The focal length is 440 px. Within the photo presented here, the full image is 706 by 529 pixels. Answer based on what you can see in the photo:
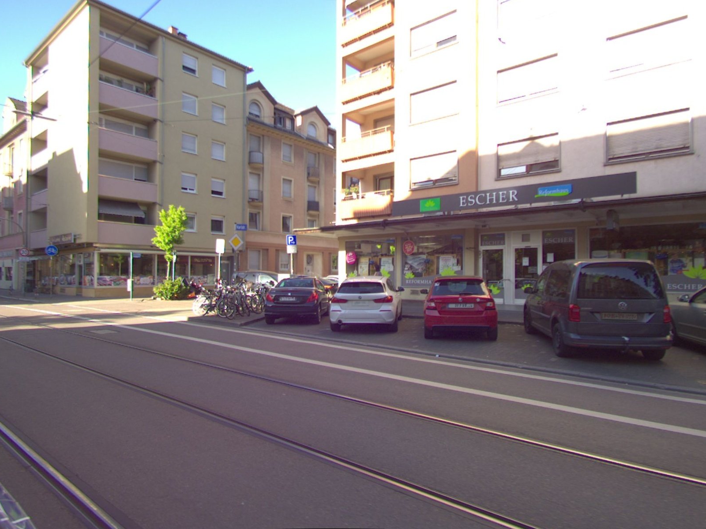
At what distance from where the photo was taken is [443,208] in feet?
53.8

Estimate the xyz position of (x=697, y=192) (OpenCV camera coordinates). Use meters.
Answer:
(8.93, -1.83, 11.83)

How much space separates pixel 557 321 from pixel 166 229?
24.5 m

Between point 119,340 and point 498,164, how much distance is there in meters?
14.3

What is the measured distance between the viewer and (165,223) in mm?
26371

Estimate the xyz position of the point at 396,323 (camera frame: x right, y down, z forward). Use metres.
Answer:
(1.12, 1.46, 11.37)

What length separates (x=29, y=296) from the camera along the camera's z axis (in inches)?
1188

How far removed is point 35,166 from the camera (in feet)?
107

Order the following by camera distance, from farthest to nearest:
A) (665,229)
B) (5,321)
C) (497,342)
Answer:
(665,229) > (5,321) > (497,342)

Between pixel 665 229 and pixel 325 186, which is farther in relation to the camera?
pixel 325 186

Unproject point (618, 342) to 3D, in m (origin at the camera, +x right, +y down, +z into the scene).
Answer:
(4.44, 1.27, 7.57)

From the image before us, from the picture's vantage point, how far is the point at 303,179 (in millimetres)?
41176

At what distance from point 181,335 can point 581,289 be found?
357 inches

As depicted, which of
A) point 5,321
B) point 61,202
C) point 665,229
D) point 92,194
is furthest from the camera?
point 61,202

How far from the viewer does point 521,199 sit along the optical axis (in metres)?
14.6

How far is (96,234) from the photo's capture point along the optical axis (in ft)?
85.3

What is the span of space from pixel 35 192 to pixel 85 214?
11823mm

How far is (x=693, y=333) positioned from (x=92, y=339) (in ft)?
41.8

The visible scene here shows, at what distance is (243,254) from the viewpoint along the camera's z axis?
35713 millimetres

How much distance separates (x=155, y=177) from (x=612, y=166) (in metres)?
26.5

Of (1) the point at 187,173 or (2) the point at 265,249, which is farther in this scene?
(2) the point at 265,249

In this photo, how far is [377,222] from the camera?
20.2 meters

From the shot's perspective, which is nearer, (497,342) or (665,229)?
(497,342)
